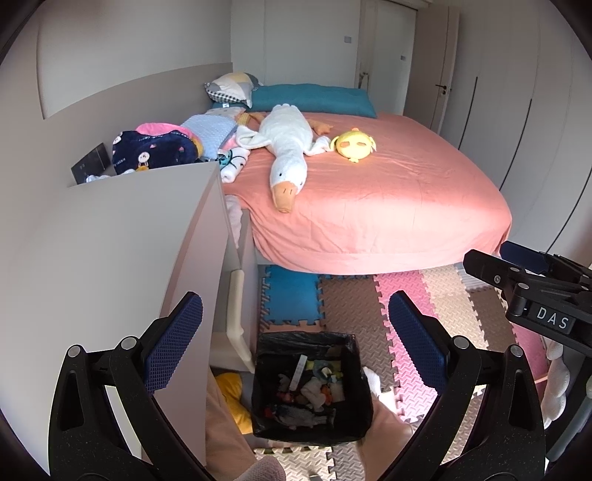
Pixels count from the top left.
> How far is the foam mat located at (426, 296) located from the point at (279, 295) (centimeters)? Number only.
74.5
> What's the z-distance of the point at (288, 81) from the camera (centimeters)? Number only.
236.3
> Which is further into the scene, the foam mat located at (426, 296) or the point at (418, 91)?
point at (418, 91)
